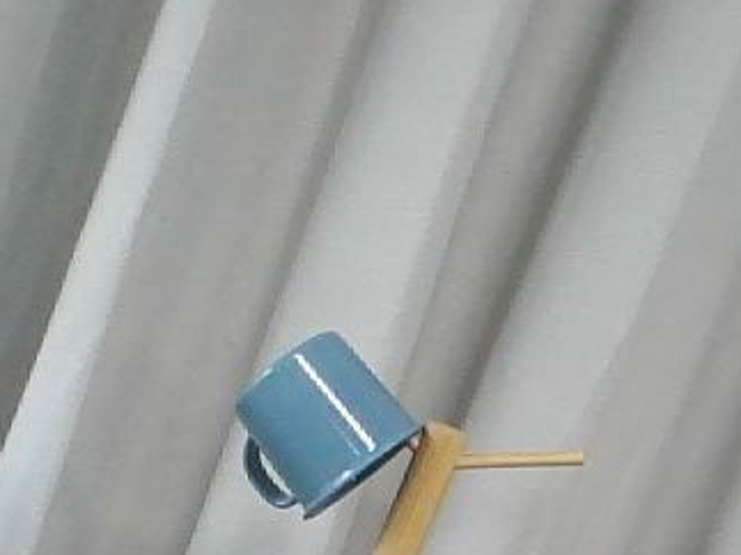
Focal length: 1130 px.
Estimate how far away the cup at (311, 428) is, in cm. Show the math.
Physical span ≈ 7.0 cm
Edge pixels: (261, 372), (360, 481)
Span in pixels = sqrt((360 - 261)^2 + (481 - 372)^2) = 147 px
Distance = focal length * physical span / span in pixels = 1130 * 7.0 / 147 = 53.8 cm
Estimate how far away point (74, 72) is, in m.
0.712
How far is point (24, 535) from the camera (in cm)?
72.1
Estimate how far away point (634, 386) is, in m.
0.693
